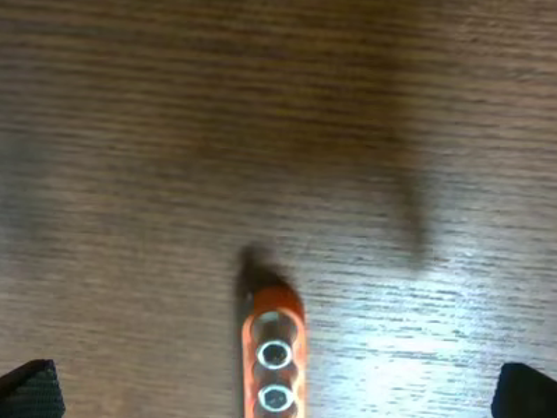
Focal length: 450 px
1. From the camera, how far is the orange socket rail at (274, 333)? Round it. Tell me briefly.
Somewhere near 11cm.
